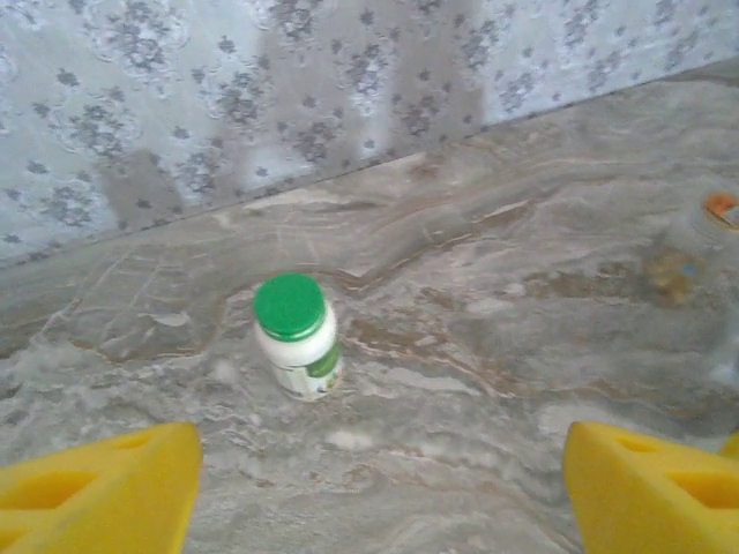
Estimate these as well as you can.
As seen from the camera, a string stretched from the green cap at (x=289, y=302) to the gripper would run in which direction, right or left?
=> right
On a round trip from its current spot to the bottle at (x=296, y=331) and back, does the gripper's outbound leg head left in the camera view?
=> yes
